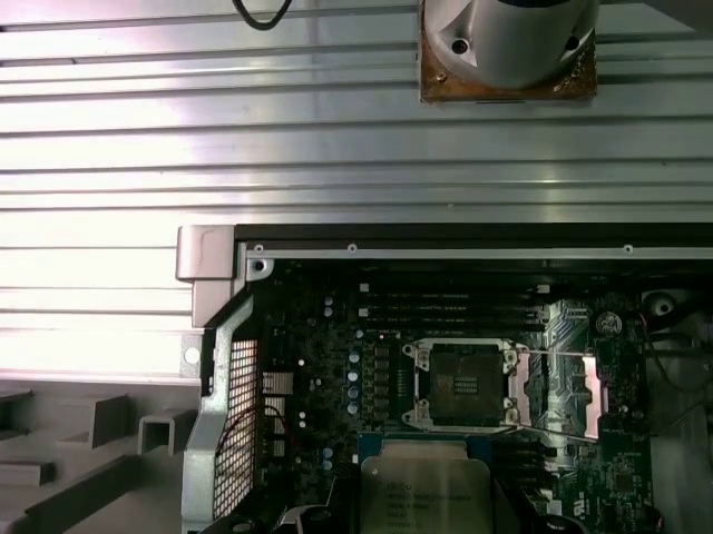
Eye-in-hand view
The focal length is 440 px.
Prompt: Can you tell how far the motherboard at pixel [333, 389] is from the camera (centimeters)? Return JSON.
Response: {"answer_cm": 35.9}

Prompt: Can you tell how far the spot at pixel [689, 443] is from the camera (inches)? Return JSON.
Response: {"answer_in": 13.4}

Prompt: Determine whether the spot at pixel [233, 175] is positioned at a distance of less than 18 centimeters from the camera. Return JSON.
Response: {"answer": false}

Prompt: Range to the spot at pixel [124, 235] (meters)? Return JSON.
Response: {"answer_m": 0.415}

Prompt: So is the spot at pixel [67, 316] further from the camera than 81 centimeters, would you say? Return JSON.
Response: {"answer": false}

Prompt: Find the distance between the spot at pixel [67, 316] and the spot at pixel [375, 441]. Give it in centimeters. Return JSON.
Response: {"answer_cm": 37.2}

